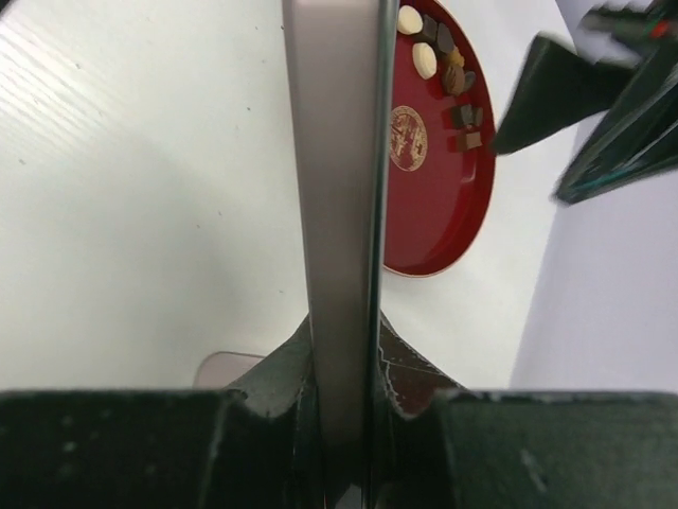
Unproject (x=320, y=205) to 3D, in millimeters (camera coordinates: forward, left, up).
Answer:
(65, 3, 7)

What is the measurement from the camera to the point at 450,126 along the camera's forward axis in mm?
555

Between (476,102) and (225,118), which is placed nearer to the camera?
(225,118)

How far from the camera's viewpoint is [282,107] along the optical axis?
39.6 cm

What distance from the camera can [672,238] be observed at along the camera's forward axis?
64.8 cm

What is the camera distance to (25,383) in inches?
10.98

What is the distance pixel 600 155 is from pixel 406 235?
0.974 ft

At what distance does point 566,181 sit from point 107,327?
0.966 feet

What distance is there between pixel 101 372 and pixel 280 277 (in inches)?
6.07

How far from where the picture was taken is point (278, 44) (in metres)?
0.392

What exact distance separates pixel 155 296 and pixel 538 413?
13.02 inches

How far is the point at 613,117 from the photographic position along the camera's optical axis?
0.212m

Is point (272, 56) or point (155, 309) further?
point (272, 56)

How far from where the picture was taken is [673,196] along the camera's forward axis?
673 mm

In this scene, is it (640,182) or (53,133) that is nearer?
(53,133)

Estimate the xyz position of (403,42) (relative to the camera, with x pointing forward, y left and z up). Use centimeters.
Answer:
(49.1, -7.0, 22.8)

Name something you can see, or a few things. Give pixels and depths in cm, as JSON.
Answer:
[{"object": "lid", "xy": [338, 159], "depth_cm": 6.1}]

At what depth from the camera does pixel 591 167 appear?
0.222m
